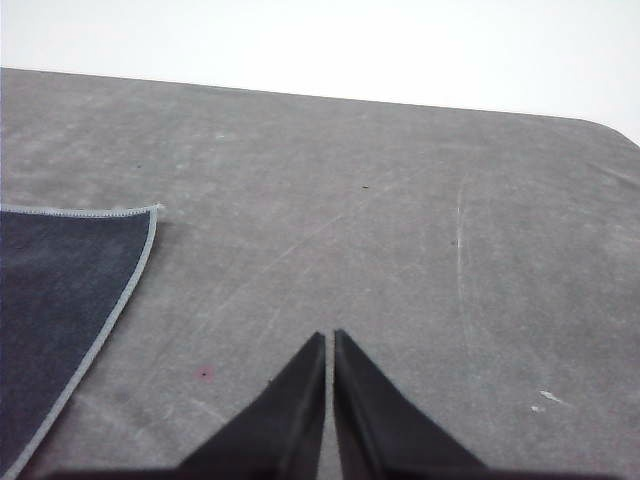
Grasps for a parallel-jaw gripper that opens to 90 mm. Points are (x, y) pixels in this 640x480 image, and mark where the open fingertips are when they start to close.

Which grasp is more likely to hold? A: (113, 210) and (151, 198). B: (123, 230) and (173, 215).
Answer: B

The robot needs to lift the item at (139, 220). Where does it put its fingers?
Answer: [[117, 231], [180, 214]]

